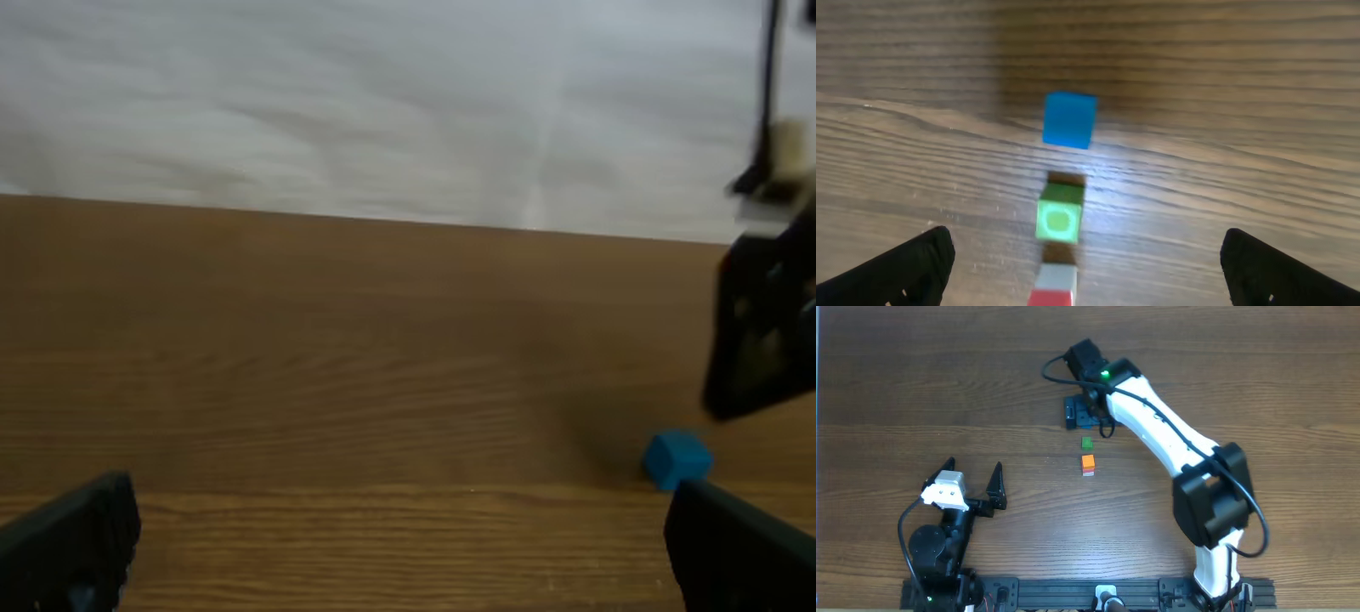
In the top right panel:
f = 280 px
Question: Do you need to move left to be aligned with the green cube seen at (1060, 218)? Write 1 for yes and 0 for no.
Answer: 1

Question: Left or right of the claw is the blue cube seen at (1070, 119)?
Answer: left

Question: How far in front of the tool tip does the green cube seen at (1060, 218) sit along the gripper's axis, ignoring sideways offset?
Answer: ~5 centimetres

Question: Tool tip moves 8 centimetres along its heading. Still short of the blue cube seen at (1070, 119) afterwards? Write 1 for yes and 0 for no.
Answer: 0

